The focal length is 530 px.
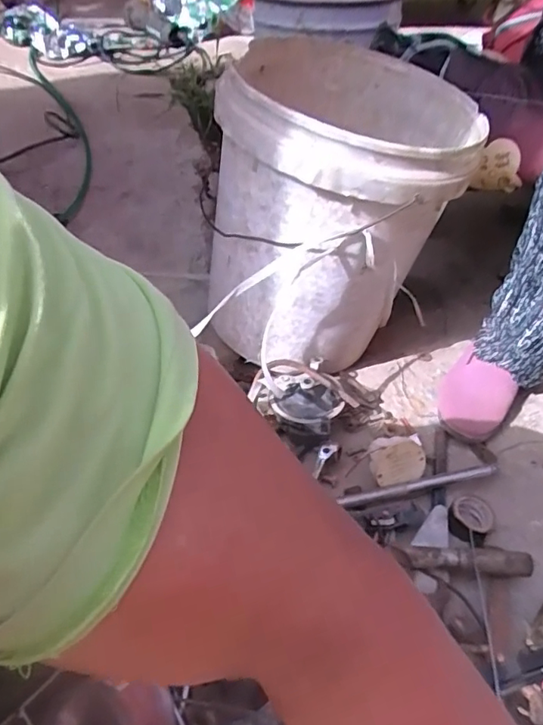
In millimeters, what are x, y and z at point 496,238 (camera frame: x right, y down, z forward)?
(483, -267, 1137)

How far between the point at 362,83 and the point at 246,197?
28.9 centimetres

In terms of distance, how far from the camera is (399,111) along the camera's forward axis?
77.8 cm

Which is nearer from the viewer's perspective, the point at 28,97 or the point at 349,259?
the point at 349,259

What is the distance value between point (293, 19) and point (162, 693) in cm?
105.8

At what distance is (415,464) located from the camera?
0.649 m

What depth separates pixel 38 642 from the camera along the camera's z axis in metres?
0.134

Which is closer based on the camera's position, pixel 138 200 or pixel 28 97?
pixel 138 200

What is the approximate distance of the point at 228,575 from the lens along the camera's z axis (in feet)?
0.529

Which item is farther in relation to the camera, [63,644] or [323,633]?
[323,633]

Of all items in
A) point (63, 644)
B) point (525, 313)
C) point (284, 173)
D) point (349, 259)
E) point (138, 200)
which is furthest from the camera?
point (138, 200)

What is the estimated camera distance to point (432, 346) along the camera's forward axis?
0.873m

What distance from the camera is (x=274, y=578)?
0.177 metres

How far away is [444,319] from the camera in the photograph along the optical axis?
3.022ft

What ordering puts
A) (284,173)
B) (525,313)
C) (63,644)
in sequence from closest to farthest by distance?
(63,644)
(284,173)
(525,313)

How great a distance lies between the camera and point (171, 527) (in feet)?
0.488

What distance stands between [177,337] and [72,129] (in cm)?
103.2

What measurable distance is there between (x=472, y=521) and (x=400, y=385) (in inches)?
9.51

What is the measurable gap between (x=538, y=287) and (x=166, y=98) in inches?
38.40

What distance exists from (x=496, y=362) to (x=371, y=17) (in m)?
0.722

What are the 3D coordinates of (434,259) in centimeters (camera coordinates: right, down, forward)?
(34.7, -21.8, 112.9)

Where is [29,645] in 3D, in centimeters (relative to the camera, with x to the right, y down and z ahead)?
(-6.1, 7.2, 13.4)

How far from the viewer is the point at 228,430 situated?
0.183 metres
